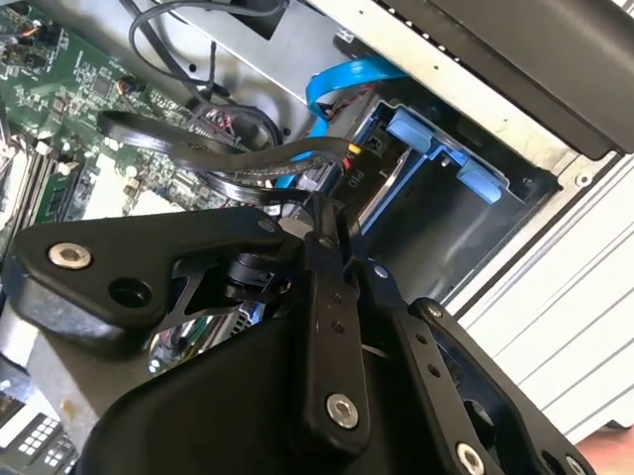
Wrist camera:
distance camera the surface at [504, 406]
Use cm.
Roughly 9.1 centimeters.
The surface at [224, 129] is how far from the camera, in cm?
Roughly 28.7 centimeters.
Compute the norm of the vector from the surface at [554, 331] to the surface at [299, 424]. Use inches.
Roughly 13.2 inches.
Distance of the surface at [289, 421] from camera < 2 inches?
Nope.
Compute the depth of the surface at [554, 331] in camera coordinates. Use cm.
Roughly 32.5 centimeters.
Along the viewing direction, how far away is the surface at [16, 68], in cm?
Roughly 29.4 centimeters.
